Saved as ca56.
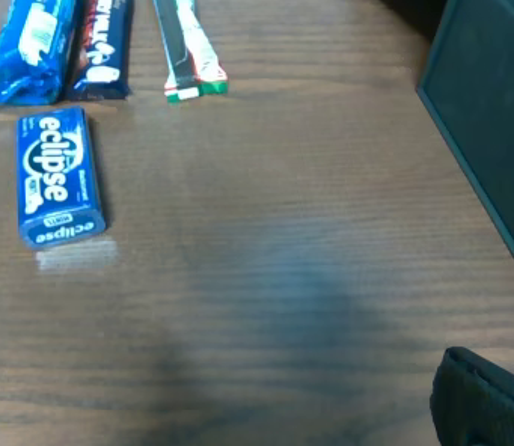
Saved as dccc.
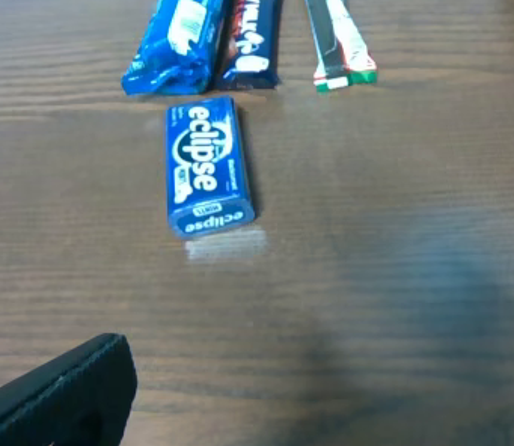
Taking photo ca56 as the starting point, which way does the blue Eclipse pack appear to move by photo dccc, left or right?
Right

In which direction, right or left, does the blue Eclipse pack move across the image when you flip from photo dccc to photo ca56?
Left

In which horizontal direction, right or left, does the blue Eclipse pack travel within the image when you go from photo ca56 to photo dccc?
Right

